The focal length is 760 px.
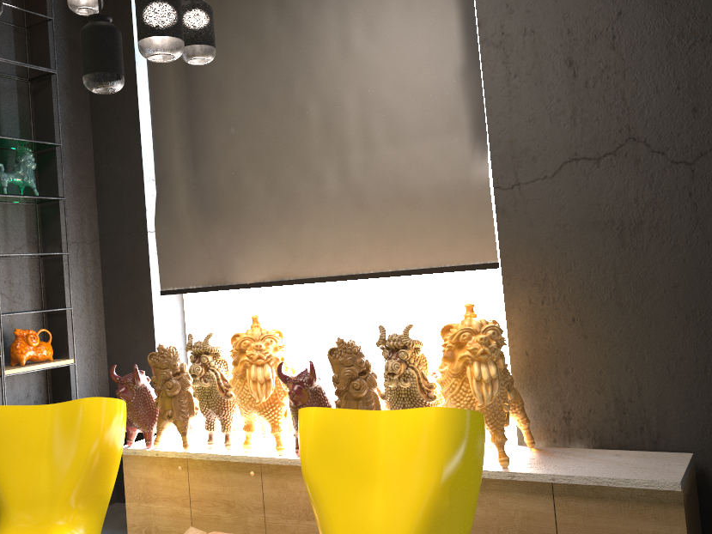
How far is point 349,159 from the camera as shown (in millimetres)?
3998

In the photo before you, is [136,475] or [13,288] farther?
[13,288]

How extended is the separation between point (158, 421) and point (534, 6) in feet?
8.81

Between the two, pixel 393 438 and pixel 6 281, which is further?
pixel 6 281

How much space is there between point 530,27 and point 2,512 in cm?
306

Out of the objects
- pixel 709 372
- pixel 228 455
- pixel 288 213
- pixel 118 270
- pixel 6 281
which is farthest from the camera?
pixel 118 270

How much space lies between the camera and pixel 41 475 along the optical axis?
10.8 feet

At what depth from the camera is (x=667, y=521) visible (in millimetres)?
2720

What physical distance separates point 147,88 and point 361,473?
3218mm

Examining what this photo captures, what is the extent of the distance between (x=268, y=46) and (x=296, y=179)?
78cm

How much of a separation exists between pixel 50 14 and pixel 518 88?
3.11 m

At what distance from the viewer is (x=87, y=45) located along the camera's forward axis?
224 cm

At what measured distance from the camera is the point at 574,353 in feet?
10.6

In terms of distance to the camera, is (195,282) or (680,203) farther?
(195,282)

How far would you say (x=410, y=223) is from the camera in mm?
3832

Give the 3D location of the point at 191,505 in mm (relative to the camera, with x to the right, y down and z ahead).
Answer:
(-818, 1178, 3805)

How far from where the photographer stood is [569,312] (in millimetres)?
3248

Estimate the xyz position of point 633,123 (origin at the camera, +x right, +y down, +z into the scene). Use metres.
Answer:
(1.13, -0.59, 3.09)

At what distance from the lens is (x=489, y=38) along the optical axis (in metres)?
3.37

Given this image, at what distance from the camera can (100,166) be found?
16.1 feet

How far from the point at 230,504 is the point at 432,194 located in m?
1.79

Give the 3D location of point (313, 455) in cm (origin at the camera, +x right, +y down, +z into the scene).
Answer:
(-14, 63, 256)

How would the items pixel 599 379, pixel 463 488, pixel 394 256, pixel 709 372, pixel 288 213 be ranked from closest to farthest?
pixel 463 488
pixel 709 372
pixel 599 379
pixel 394 256
pixel 288 213
